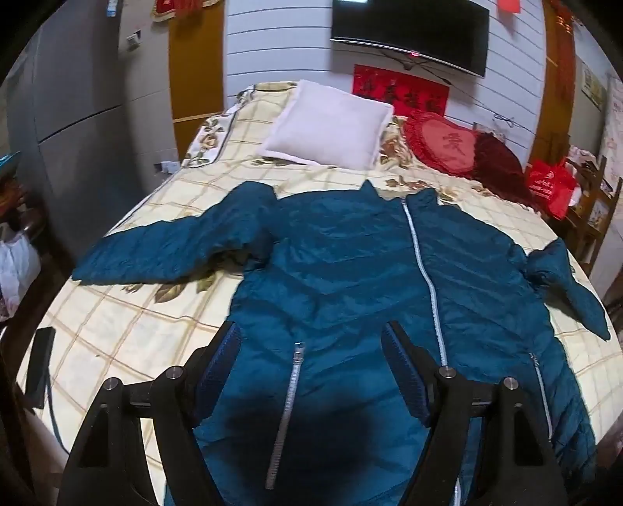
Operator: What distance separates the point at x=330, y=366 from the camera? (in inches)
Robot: 9.1 in
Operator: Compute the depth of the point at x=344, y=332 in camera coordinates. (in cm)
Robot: 26.3 cm
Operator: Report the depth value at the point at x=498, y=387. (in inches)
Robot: 2.4 in
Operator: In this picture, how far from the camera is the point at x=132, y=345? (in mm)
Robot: 241 mm
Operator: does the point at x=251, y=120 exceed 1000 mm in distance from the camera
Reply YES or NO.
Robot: NO
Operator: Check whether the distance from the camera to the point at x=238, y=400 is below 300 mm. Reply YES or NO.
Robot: YES
